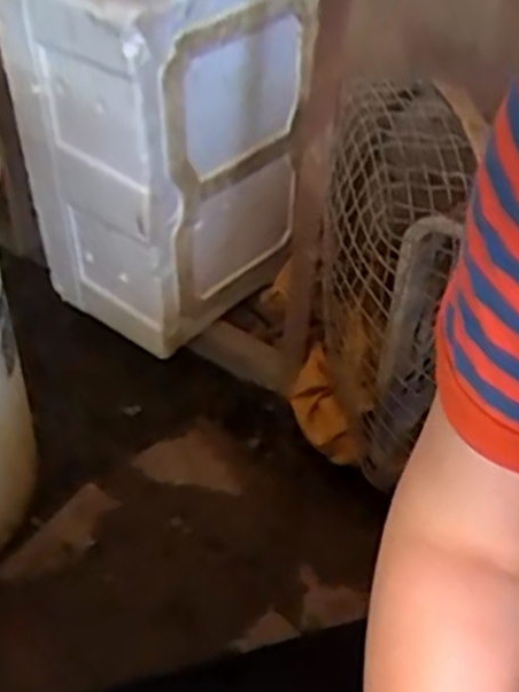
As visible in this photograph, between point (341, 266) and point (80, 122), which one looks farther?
point (80, 122)

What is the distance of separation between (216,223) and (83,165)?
18.8cm

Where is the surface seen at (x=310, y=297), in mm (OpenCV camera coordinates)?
(66, -61, 1057)

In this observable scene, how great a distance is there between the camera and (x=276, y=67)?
1062 millimetres

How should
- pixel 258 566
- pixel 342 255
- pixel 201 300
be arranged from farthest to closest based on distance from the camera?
pixel 201 300
pixel 258 566
pixel 342 255

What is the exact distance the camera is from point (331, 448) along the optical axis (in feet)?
3.502

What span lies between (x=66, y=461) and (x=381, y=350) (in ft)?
1.787

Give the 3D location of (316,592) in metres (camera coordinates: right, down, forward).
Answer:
(0.069, 0.300, 0.985)

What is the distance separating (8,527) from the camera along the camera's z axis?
103.6 centimetres

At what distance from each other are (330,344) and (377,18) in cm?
38.9

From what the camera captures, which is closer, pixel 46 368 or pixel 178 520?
pixel 178 520

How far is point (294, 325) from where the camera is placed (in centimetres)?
109.1

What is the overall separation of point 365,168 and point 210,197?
36.1 centimetres

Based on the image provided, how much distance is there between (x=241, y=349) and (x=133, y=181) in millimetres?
322

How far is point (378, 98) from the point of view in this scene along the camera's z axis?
82.0 cm

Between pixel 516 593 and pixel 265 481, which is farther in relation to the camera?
pixel 265 481

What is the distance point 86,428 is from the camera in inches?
49.78

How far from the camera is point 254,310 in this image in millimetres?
1400

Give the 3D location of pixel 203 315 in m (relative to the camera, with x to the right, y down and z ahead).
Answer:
(-0.081, -0.045, 1.200)

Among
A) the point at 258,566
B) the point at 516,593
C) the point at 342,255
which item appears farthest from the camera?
the point at 258,566

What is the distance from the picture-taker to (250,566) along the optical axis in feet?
3.372

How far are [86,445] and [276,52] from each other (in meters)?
0.621

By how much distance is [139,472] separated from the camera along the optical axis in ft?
3.643
